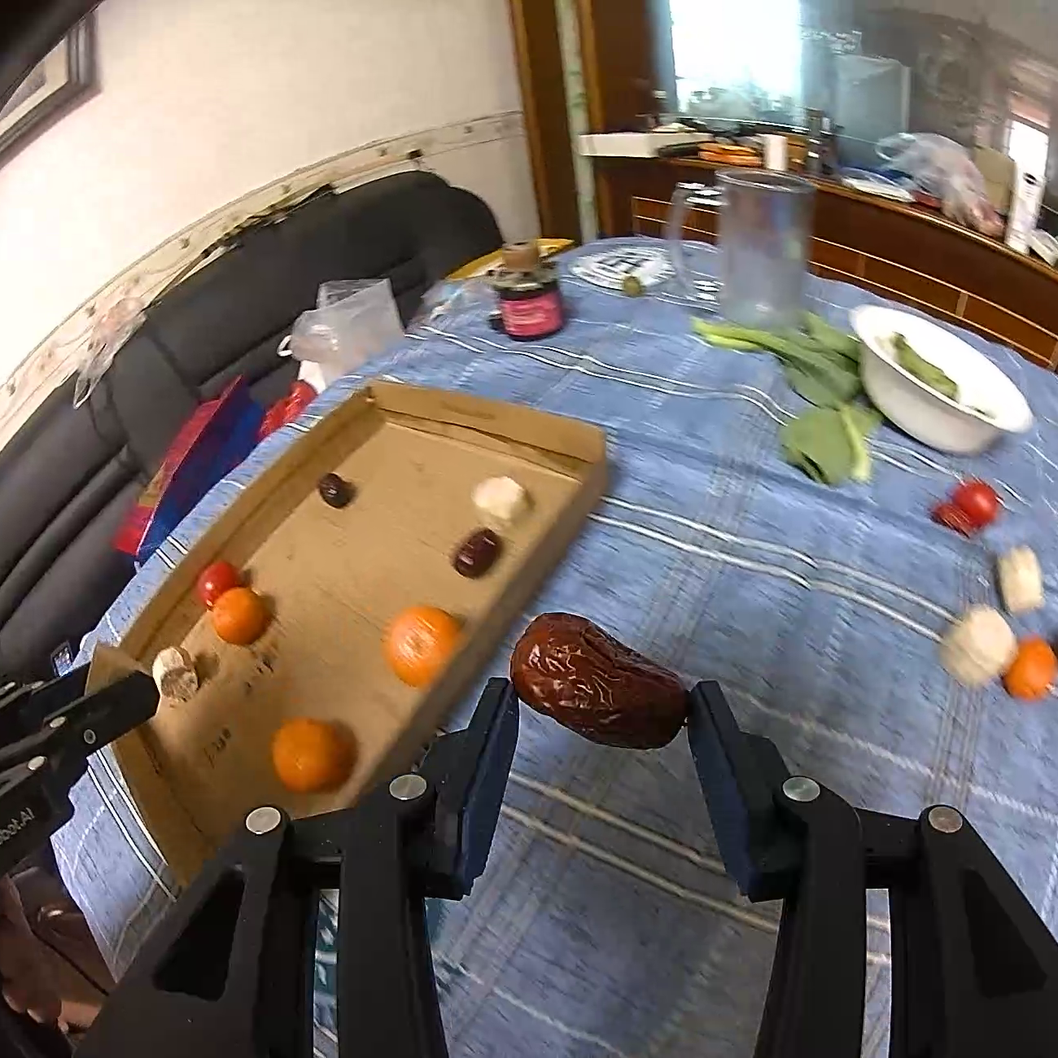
Question: Where should a text box go to avoid covering the red tomato at (220, 578), right or left?
Answer: right

Question: If I tell you to grab whichever is farther left in the image, which do you take, the wrinkled red date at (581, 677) or the red tomato at (220, 578)?
Answer: the red tomato

Question: Suppose someone stood far beyond both objects, looking straight back toward the camera. Which would be nearer to them, the wrinkled red date or the red tomato at (220, 578)?
Answer: the red tomato

Question: Is it wrong to say the small orange at (418, 644) isn't to the right of the wrinkled red date?
Answer: no

Question: Starting at the camera, which would the arm touch after the longer straight move, the red tomato at (220, 578) or the wrinkled red date?
Answer: the red tomato

